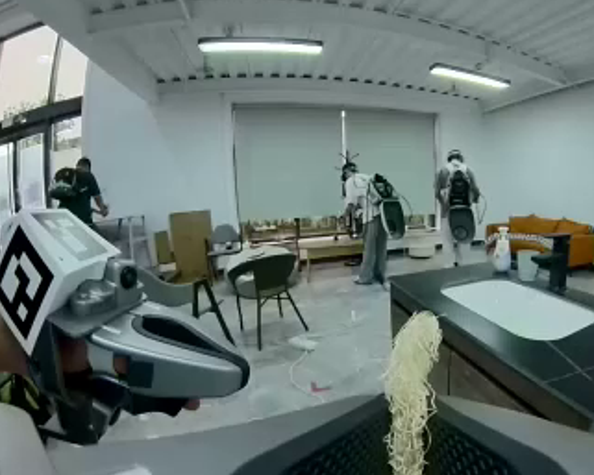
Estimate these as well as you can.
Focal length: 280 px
Query: Given 500 centimeters, is the point at (359, 289) nearer the camera than that?
Result: Yes.
Query: Give me the range from the camera to the point at (182, 233). Measure in cm.
Result: Maybe 442 centimeters.
Query: depth of the point at (259, 17)
Measure in cm.
Result: About 240 centimeters.
Query: Need the closer of the point at (446, 326) and the point at (513, 156) to the camera.
Result: The point at (446, 326) sits closer.
Query: i need the depth for the point at (532, 206)
Measure in cm.
Result: I'd say 342 centimeters.
Query: At what distance from the camera does the point at (330, 93) appear? Measure in cm.
Result: Depth: 444 centimeters.
